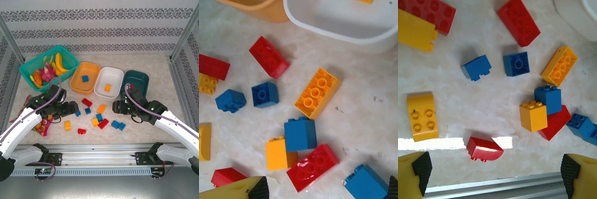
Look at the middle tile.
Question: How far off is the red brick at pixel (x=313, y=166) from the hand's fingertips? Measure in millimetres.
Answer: I estimate 180 mm.

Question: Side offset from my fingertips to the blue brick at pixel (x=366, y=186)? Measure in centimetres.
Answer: About 4.3 cm right, I think.

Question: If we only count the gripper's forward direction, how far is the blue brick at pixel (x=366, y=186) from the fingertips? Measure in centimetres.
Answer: Roughly 10.2 cm ahead of the tips.

